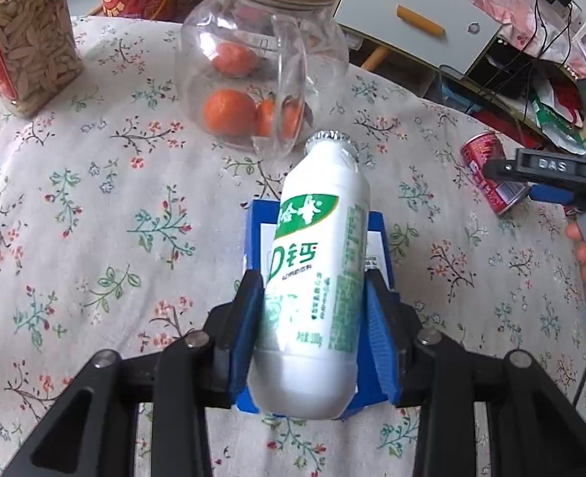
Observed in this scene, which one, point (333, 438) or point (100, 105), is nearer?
point (333, 438)

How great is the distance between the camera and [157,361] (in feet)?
0.256

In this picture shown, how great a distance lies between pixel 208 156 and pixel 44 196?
131 millimetres

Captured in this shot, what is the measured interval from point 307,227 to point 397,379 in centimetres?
6.2

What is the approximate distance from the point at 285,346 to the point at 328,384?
0.019 m

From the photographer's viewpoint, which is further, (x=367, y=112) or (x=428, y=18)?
(x=428, y=18)

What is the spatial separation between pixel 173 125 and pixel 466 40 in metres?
0.690

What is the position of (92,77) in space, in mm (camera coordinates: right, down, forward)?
(-191, -141, 221)

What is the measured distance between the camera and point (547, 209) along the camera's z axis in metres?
0.325

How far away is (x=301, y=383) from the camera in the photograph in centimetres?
9.2

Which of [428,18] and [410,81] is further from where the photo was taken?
[410,81]

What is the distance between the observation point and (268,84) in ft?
0.551

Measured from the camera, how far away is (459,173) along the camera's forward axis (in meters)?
0.295

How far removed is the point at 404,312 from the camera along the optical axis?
0.301 feet

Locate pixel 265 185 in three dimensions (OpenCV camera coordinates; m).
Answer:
(-0.020, -0.037, 0.222)

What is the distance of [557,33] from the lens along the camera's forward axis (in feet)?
1.539

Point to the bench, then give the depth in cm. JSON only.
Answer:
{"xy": [41, 196], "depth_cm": 17.2}

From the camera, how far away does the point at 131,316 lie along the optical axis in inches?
6.49
